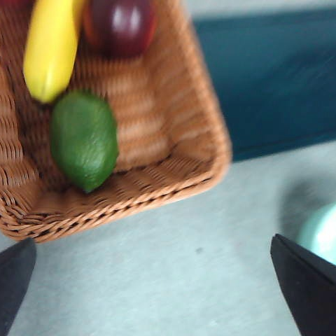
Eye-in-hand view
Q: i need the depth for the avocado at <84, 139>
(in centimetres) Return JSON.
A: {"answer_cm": 24.6}
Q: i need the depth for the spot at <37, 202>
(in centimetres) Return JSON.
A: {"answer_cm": 26.5}
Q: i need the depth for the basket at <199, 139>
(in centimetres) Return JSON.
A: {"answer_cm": 28.2}
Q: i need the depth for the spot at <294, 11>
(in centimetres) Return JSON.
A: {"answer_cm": 37.4}
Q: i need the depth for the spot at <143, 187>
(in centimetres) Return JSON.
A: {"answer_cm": 26.5}
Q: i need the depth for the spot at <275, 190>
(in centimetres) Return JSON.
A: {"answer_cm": 34.8}
